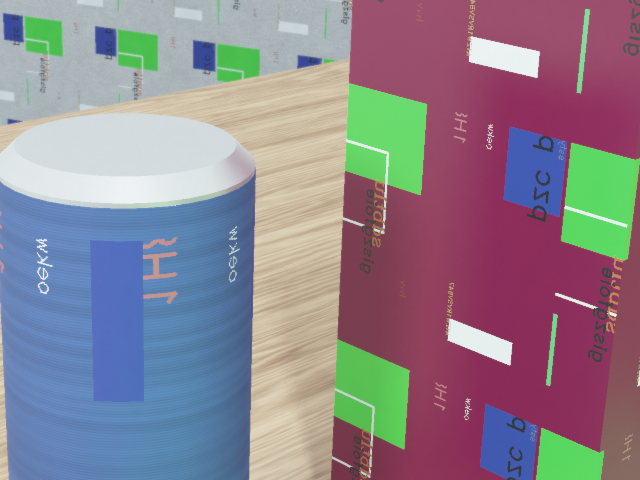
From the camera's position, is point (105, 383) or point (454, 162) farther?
point (454, 162)

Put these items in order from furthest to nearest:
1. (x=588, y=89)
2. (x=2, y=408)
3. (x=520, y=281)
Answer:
(x=2, y=408) > (x=520, y=281) > (x=588, y=89)

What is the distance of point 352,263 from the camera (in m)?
0.360

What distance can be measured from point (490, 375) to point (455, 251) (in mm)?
31

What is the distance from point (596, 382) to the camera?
31.3 cm

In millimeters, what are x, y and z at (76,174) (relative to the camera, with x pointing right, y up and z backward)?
(-46, 12, -263)

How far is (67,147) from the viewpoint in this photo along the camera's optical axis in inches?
10.97

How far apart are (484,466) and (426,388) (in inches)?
0.96

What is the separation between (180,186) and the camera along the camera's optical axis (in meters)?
0.265

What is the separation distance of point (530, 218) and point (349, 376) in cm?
7.9

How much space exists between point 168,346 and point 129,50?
284.4 centimetres

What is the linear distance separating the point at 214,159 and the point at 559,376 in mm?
101

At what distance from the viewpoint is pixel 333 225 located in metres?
0.636

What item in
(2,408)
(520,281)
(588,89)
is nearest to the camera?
(588,89)

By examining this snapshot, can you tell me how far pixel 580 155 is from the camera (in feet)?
0.991

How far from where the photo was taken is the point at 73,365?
27.3cm

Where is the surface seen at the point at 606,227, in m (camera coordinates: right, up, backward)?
(0.062, 0.003, -0.302)

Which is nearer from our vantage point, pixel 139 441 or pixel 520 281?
pixel 139 441

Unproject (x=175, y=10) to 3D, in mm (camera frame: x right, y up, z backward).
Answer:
(-310, 493, -2974)

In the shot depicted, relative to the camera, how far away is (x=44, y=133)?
0.942 feet

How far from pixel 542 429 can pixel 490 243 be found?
0.046 m

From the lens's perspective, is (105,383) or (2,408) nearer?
(105,383)

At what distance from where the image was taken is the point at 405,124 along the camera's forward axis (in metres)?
0.336
